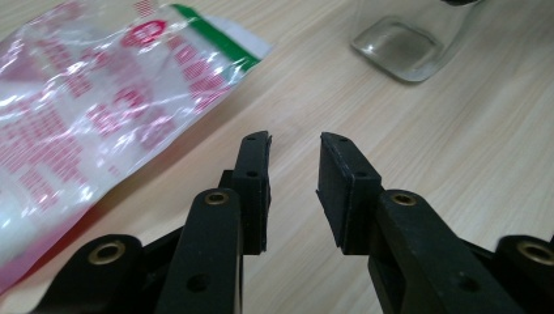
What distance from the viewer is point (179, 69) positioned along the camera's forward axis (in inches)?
6.32

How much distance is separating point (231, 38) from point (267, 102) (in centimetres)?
5.3

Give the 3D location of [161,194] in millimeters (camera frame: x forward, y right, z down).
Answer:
(173, -71, 23)

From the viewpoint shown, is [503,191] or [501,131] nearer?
[503,191]

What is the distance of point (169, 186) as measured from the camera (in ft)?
0.575

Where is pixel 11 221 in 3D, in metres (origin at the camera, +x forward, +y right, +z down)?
(0.139, -0.131, 0.032)

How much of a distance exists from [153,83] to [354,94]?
0.138 m

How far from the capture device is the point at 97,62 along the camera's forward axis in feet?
0.530

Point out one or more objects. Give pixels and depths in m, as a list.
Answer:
- packet [98,111]: 0.148 m

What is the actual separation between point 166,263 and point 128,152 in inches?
3.75

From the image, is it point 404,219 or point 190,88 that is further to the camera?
point 190,88

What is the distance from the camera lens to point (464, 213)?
0.169 m

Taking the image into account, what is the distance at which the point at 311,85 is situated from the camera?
8.48 inches

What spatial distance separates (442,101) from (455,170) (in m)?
0.058

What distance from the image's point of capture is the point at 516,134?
7.75 inches

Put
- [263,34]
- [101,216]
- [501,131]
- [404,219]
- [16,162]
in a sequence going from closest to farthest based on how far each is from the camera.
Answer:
[404,219], [16,162], [101,216], [501,131], [263,34]

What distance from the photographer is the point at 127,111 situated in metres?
0.148

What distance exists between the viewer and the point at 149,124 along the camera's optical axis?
148 mm
